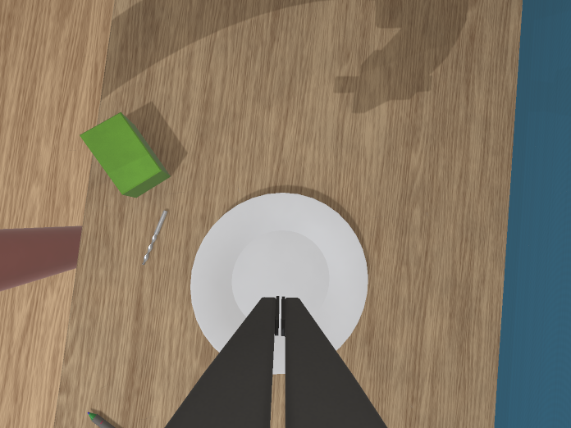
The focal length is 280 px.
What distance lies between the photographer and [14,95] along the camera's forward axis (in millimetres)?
846

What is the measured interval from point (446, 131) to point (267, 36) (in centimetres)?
29.2

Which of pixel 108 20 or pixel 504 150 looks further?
pixel 108 20

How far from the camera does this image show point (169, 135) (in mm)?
351

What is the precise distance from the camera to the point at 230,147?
0.364 m

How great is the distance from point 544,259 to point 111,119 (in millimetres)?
737

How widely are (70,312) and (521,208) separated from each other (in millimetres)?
793

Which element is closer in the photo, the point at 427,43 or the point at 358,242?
the point at 358,242

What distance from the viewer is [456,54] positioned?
0.428 metres

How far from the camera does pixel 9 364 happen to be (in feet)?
2.729

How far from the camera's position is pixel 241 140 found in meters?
0.367

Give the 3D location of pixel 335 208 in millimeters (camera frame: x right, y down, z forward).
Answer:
(69, -7, 388)

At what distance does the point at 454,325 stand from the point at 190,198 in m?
0.416

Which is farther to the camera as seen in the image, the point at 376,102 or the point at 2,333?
the point at 2,333

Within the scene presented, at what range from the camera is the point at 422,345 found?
1.337ft

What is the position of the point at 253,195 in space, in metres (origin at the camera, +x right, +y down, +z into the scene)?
(-0.043, -0.024, 0.368)

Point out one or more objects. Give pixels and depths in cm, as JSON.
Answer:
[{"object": "block", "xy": [125, 156], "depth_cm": 29.8}, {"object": "plate", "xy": [279, 264], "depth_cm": 36.8}]

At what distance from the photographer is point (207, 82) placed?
0.360 m
